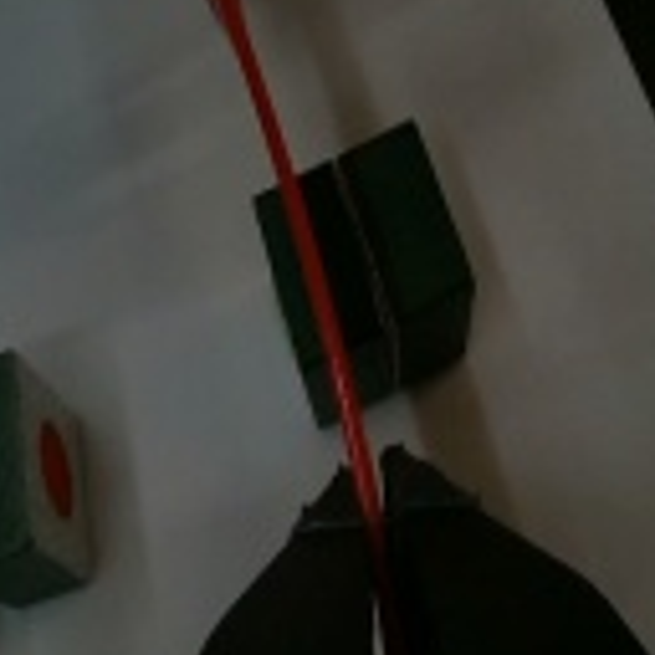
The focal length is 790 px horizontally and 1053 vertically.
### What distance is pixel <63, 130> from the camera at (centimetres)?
27.6 centimetres

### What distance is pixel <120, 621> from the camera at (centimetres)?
22.2 centimetres

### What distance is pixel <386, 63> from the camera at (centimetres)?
26.6 centimetres

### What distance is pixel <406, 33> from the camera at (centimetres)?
26.8 centimetres

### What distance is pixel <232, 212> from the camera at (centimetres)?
25.6 centimetres

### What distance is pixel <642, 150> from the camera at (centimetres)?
24.4 centimetres

